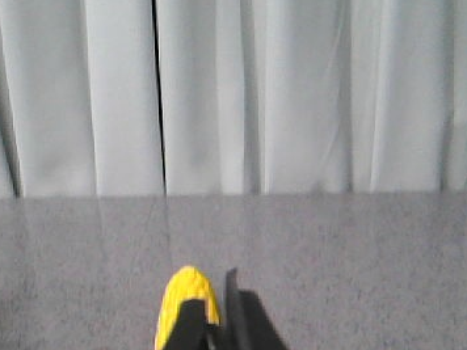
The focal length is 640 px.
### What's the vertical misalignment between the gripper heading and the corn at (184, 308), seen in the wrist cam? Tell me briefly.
That's 11 millimetres up, gripper frame.

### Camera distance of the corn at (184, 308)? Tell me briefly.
Roughly 108 millimetres from the viewpoint.

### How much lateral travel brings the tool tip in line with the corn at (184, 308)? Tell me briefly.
From here, 7 millimetres to the left.

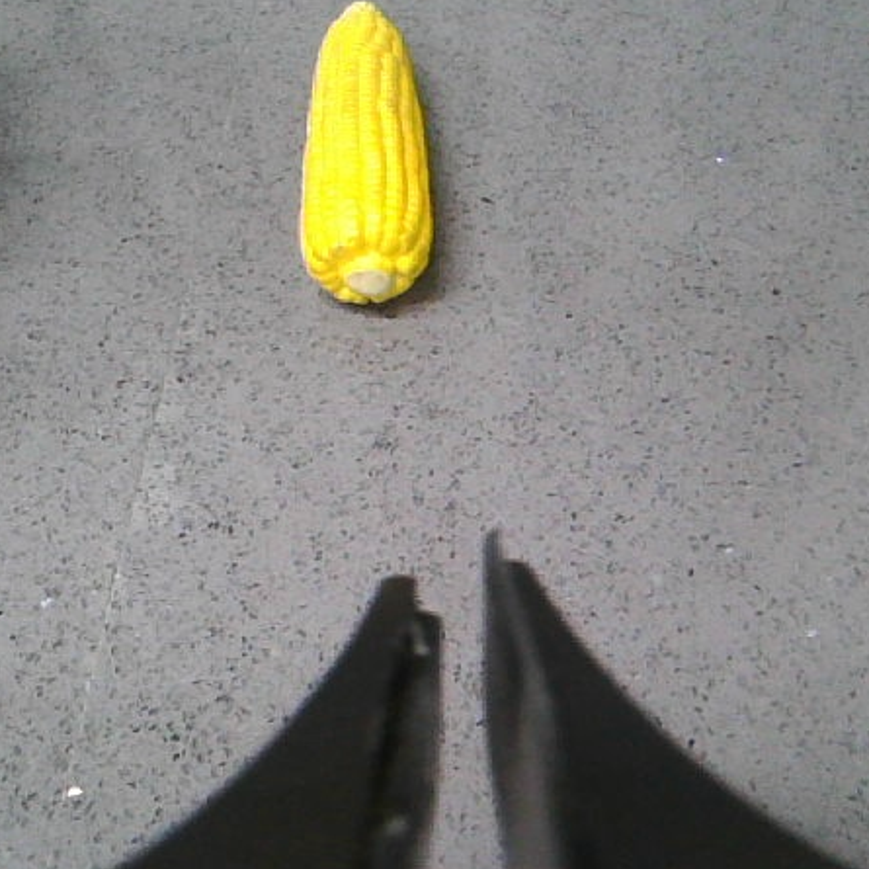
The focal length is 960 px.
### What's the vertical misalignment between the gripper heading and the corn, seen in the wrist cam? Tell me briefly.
That's 22 millimetres up, gripper frame.

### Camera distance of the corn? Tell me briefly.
Roughly 377 millimetres from the viewpoint.

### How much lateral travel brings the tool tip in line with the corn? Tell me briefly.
From here, 32 millimetres to the left.

